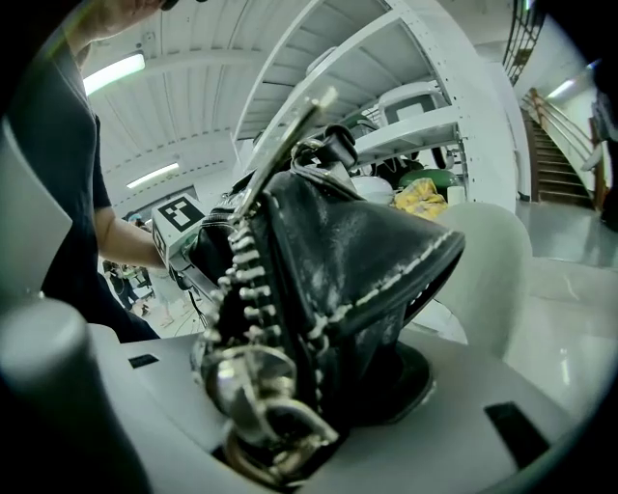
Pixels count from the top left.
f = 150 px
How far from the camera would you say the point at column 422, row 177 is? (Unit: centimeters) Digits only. 52.7
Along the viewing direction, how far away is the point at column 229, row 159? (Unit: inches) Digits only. 147.8
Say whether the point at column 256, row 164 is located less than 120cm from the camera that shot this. No
